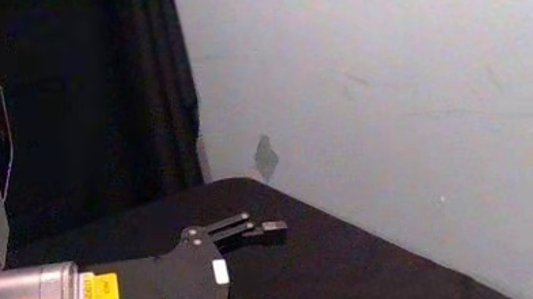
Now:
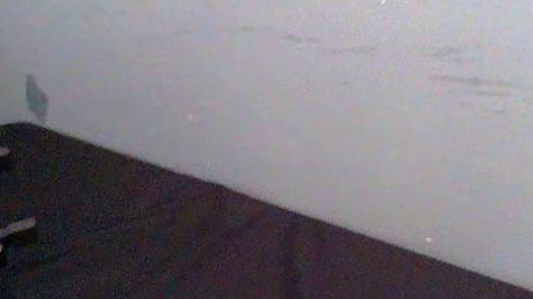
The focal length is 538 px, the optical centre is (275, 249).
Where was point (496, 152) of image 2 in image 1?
out of view
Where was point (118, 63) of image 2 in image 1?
[367, 134]
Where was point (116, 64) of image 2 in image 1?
[364, 135]
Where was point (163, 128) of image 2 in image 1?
[404, 205]
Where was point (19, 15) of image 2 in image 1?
[268, 80]
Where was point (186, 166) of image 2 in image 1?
[424, 247]
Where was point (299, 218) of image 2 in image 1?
out of view
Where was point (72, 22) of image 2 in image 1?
[324, 90]
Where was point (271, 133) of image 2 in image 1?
out of view
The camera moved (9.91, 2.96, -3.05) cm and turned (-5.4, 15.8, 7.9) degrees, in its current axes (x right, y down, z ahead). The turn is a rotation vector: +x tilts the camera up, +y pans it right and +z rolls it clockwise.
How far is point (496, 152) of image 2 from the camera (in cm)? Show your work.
Match in image 1: out of view, so can't triangulate
Depth ≈ 39.8 cm
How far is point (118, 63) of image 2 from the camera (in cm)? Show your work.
Match in image 1: (367, 134)
Lens distortion: small
Without the rotation = (367, 134) rotated by (5.4, -15.8, -7.9) degrees = (198, 79)
Disparity in x = 198 - 118 = 80 px
Pixels from centre = 198 - 275 = -77 px
Depth = (focal length × move right - pixels from centre × move ahead) / disparity = (538 × 9.91 - (-77) × (-3.05)) / 80 = (5331.58 - 234.85) / 80 = 5096.73 / 80 = 63.7 cm
